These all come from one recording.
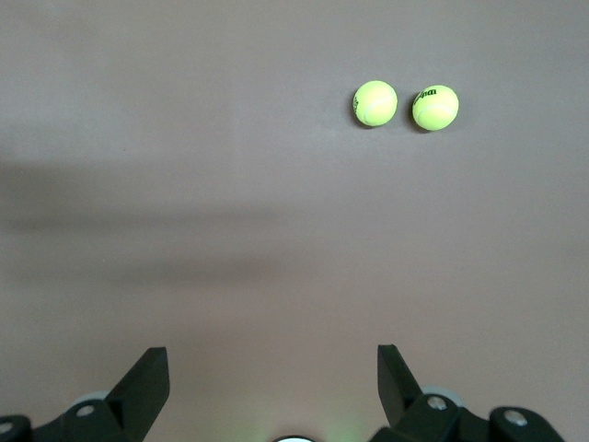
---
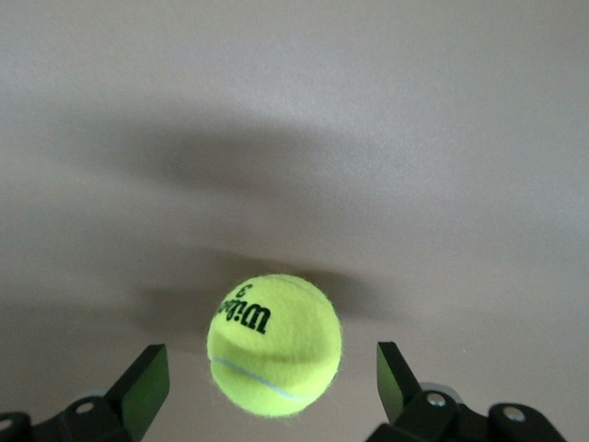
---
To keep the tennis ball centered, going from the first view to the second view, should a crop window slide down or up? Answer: down
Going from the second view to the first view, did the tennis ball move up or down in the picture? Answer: up
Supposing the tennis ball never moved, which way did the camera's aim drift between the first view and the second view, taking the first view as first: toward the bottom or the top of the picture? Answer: the top
